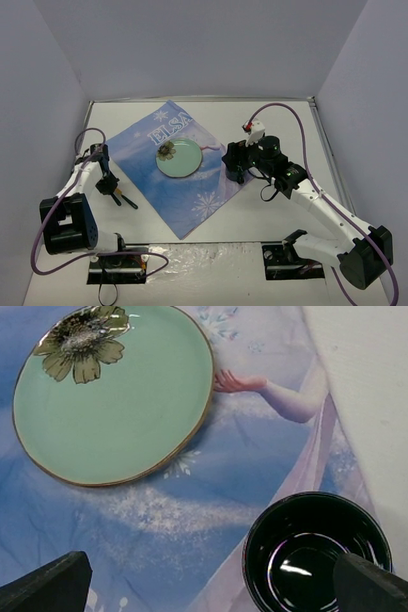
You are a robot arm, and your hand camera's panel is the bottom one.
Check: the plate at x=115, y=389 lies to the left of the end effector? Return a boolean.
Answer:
true
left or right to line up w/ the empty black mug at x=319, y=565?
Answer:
right
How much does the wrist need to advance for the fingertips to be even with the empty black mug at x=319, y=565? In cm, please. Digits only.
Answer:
9.3
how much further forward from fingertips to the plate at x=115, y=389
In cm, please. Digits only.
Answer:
26.6
